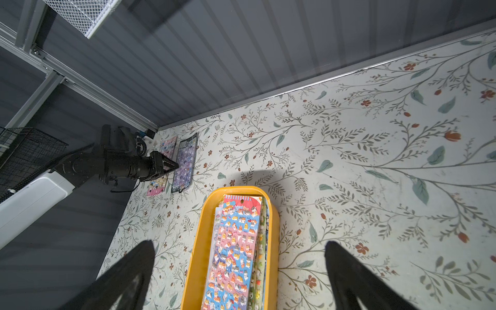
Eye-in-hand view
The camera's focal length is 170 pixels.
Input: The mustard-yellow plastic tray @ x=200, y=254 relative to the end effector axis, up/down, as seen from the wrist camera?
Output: Down: 23.4 cm.
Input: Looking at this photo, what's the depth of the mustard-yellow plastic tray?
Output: ~34.3 cm.
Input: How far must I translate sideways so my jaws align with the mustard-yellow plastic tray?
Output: Left: 8.0 cm.
